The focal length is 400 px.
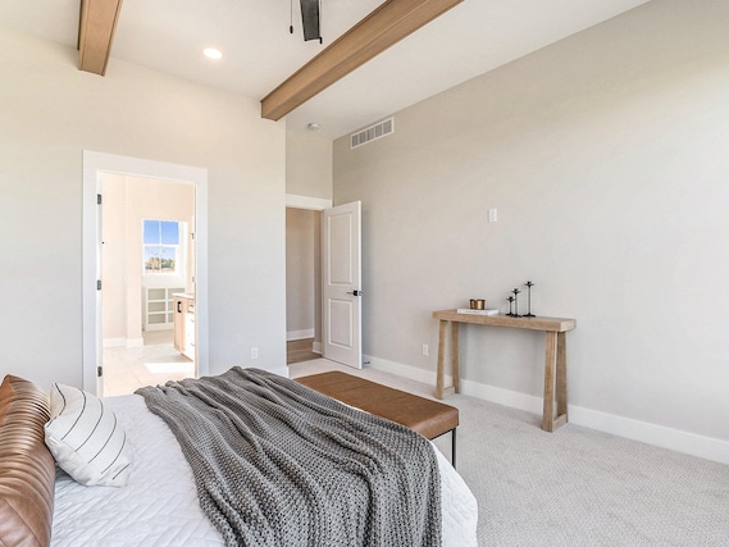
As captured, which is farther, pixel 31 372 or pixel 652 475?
pixel 31 372

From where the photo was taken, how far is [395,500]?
1.24 meters

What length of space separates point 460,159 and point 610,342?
6.80 ft

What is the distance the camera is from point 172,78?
3.63m

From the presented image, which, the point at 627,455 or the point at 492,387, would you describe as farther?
the point at 492,387

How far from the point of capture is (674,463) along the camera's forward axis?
2.45m

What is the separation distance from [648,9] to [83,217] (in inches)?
173

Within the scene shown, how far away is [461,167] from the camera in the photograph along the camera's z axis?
3.86m

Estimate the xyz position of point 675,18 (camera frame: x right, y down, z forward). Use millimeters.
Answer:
(2037, -1669, 2597)

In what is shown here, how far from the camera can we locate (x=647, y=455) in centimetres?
256

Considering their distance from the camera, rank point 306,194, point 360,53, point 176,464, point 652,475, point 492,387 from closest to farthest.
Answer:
1. point 176,464
2. point 652,475
3. point 360,53
4. point 492,387
5. point 306,194

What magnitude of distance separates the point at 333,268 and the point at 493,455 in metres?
3.17

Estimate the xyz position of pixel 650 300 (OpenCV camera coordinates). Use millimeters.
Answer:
(1962, 184, 2726)

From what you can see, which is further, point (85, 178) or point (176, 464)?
point (85, 178)

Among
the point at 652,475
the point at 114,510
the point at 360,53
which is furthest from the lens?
the point at 360,53

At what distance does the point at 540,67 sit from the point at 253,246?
3.08 metres

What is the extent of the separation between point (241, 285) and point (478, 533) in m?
3.05

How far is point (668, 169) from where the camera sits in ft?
8.67

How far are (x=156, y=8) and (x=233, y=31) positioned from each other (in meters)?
0.50

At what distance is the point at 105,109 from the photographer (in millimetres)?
3292

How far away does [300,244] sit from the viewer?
702 cm

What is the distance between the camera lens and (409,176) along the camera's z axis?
4390 mm

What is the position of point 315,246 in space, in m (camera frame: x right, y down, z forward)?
(-0.81, -0.45, 6.57)
